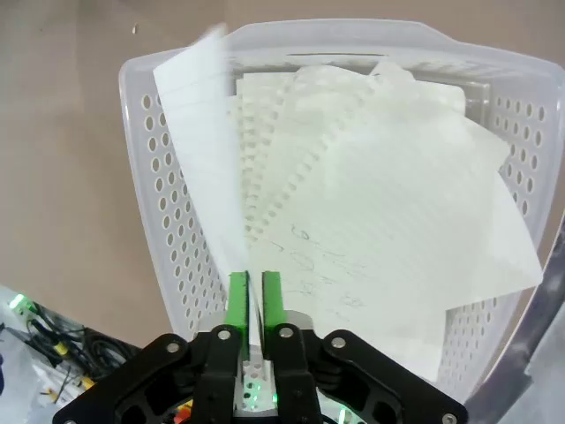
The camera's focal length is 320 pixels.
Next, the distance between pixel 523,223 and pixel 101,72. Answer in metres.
0.305
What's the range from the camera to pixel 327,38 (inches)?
4.5
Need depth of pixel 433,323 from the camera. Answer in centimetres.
22.3
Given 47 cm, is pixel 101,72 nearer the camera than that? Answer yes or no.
Yes.
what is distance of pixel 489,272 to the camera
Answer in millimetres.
144
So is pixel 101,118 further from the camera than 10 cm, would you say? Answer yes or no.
Yes.
